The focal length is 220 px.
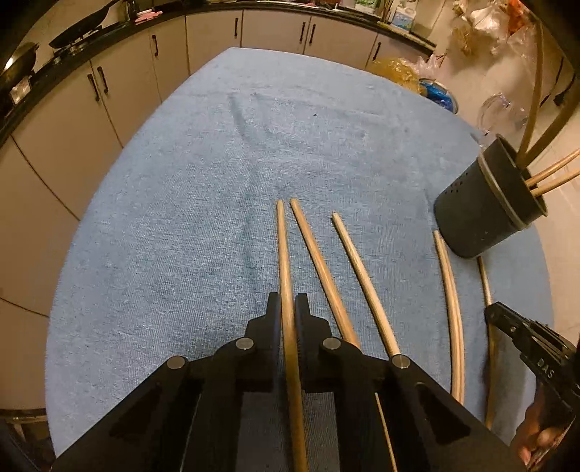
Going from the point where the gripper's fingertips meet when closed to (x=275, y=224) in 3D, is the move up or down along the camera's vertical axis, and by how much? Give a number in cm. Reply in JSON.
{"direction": "up", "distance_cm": 4.7}

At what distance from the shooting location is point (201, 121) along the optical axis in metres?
0.191

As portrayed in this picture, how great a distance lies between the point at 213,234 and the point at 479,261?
0.843ft

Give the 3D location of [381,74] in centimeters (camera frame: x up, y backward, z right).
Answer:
(51.0, -49.5, 28.5)

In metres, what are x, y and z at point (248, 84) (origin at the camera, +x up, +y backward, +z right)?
(0.208, -0.237, -0.053)

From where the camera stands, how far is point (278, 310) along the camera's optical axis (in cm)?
10.5

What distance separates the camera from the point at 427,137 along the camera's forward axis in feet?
0.837

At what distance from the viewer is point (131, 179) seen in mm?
150

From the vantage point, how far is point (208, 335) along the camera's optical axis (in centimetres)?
11.4

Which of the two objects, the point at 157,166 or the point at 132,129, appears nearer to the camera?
the point at 157,166

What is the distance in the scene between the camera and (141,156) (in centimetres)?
16.2

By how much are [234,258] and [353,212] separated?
95 mm

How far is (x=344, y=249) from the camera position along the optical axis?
152mm

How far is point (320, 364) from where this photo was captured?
70mm

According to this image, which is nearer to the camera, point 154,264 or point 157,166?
point 154,264

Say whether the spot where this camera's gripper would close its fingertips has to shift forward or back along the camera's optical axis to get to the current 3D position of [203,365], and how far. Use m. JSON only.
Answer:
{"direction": "back", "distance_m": 0.063}

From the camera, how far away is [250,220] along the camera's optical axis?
0.493ft

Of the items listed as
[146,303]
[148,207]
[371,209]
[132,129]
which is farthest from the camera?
[132,129]

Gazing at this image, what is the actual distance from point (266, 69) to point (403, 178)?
0.858 feet

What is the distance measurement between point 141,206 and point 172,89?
4.366 feet

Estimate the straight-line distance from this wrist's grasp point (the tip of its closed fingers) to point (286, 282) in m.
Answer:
0.011

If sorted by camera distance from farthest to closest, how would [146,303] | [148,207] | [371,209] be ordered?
[371,209]
[148,207]
[146,303]

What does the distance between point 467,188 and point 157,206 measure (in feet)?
0.818

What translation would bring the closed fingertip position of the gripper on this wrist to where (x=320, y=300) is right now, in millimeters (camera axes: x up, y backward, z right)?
(-1, -3, 20)

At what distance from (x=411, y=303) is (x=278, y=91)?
273mm

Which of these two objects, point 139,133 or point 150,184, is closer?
point 150,184

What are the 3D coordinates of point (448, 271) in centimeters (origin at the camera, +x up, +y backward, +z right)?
(-2.5, -15.5, 13.8)
